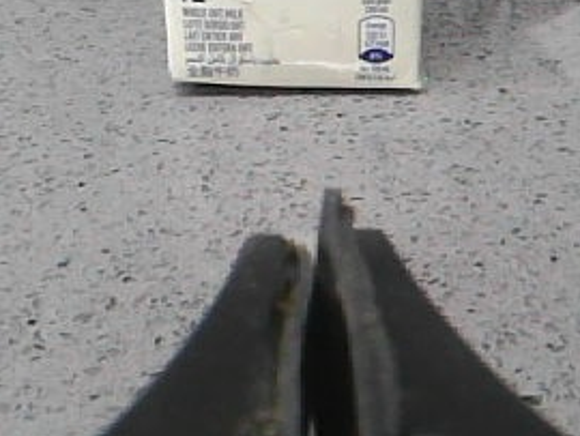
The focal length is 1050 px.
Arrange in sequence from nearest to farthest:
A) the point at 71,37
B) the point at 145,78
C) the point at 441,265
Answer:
the point at 441,265 → the point at 145,78 → the point at 71,37

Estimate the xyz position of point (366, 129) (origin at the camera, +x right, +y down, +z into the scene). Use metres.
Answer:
(0.021, -0.024, 0.293)

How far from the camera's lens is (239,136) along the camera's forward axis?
294mm

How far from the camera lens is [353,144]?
286 mm

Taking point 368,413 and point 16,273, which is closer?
point 368,413

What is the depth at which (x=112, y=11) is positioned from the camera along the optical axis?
1.219 ft

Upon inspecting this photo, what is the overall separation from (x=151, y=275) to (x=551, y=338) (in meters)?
0.089

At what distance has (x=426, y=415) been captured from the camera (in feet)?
0.266

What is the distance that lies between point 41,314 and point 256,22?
10.7cm

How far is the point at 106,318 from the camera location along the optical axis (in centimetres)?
23.4

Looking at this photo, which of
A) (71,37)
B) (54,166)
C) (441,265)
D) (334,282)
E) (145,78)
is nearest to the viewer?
(334,282)

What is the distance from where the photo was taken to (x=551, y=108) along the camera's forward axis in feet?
0.973

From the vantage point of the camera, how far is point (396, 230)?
254 millimetres

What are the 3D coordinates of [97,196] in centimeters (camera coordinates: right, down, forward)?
(-4.9, -0.6, 27.3)

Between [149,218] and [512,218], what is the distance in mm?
89

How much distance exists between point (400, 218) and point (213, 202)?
4.7 centimetres

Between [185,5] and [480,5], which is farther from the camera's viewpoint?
[480,5]

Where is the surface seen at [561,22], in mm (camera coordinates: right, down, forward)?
(91, -65, 345)

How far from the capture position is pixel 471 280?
237mm

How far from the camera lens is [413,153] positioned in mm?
282

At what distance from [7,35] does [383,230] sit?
17.2cm

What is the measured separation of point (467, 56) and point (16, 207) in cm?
14.5

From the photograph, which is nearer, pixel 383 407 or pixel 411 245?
pixel 383 407
